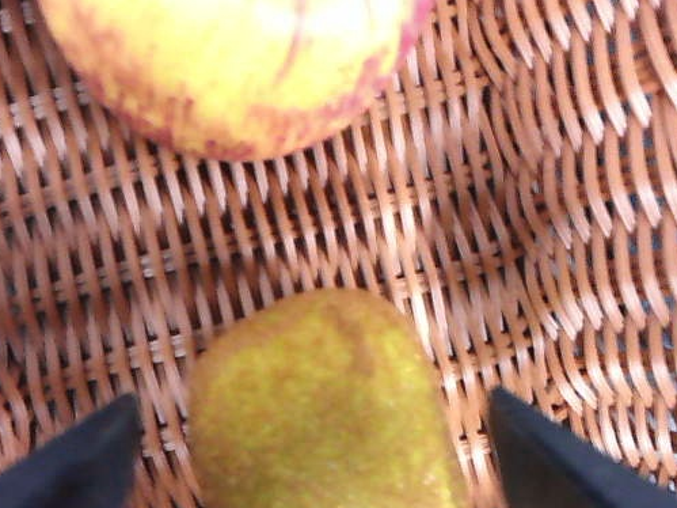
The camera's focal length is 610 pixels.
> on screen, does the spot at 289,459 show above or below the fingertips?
Below
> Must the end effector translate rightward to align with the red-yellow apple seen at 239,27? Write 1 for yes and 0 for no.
0
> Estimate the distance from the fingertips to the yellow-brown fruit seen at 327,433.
About 17 mm
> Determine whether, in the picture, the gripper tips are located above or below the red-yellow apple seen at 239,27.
Below
